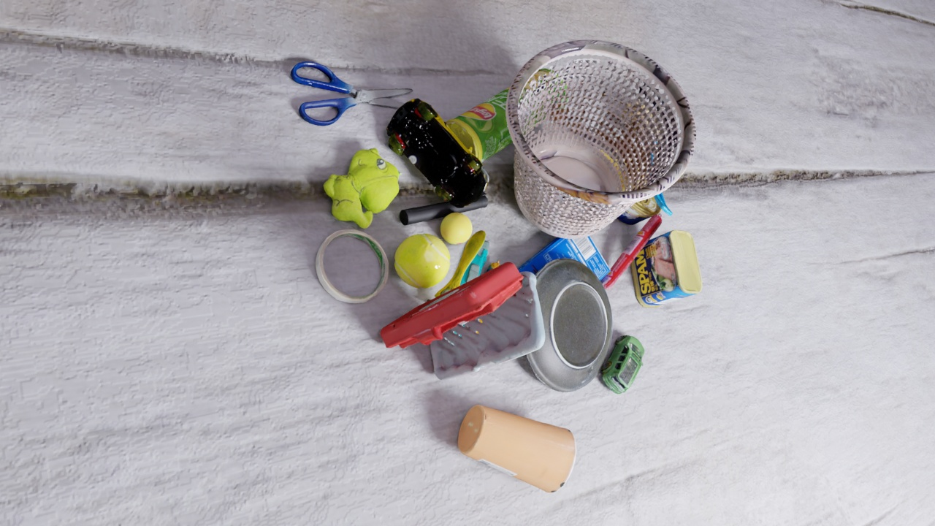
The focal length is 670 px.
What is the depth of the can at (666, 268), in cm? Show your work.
Edges: (667, 232), (681, 298)
Physical size across the view ~ 10.1 cm
Size in the image = sqrt((681 - 667)**2 + (298 - 232)**2) = 67 px
Depth = focal length * physical size / size in the image = 670 * 10.1 / 67 = 101.0 cm
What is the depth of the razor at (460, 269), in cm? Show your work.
Edges: (482, 230), (446, 292)
Physical size across the view ~ 8.9 cm
Size in the image = sqrt((482 - 446)**2 + (292 - 230)**2) = 72 px
Depth = focal length * physical size / size in the image = 670 * 8.9 / 72 = 82.8 cm
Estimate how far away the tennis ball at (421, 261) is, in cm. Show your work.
Edges: (394, 261), (450, 261)
Physical size across the view ~ 6.6 cm
Size in the image = 450 - 394 = 56 px
Depth = focal length * physical size / size in the image = 670 * 6.6 / 56 = 79.0 cm
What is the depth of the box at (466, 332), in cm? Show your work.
Edges: (384, 345), (531, 272)
Physical size across the view ~ 17.4 cm
Size in the image = sqrt((531 - 384)**2 + (345 - 272)**2) = 164 px
Depth = focal length * physical size / size in the image = 670 * 17.4 / 164 = 71.1 cm
